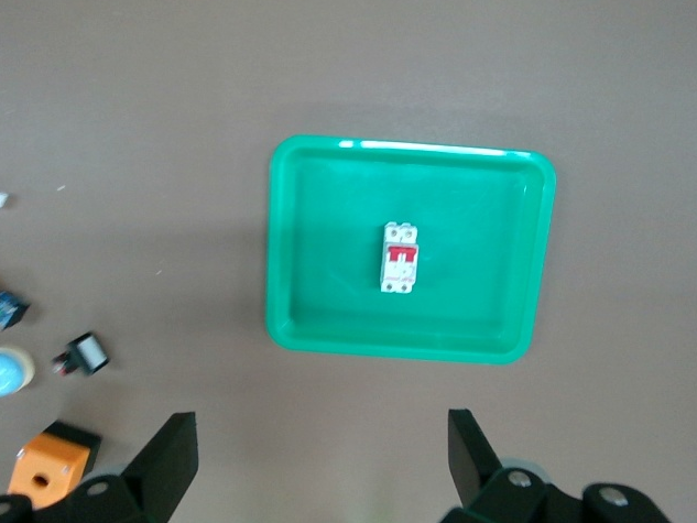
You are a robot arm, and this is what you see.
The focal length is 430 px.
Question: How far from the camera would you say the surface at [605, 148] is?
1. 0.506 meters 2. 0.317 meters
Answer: 1.

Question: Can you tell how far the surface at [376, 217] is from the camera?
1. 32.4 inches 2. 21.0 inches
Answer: 2.

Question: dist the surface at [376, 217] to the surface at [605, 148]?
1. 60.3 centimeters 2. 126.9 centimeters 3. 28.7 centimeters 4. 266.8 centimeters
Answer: 3.

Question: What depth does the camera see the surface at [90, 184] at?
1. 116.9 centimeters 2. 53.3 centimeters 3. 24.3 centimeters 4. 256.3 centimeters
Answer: 2.

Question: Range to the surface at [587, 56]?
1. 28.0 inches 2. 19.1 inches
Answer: 2.

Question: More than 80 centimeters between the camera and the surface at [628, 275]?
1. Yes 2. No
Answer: 2.

